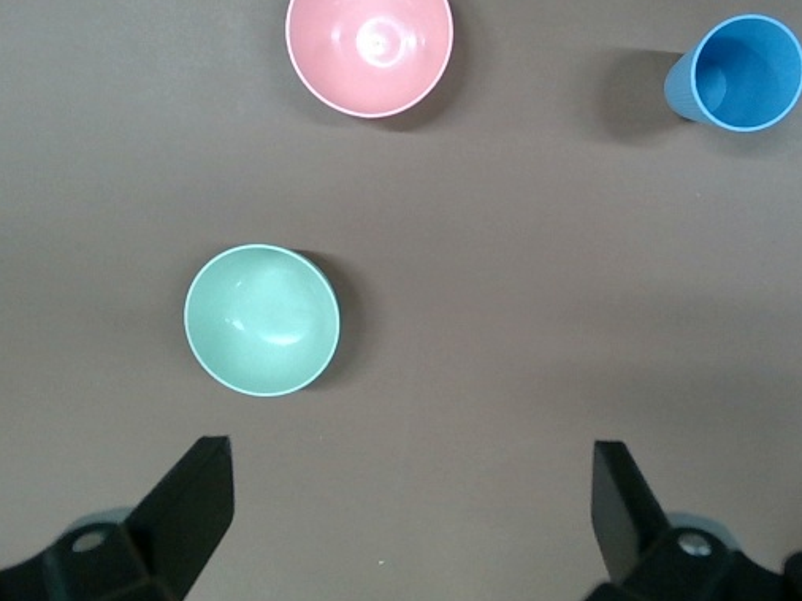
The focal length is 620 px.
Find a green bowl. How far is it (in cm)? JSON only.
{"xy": [262, 327], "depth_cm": 57.7}
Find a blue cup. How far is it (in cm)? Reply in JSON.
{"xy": [737, 81], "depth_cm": 52.2}
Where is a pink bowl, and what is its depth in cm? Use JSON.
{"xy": [368, 18], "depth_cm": 53.0}
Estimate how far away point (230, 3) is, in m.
0.542
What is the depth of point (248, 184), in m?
0.564
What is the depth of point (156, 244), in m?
0.574
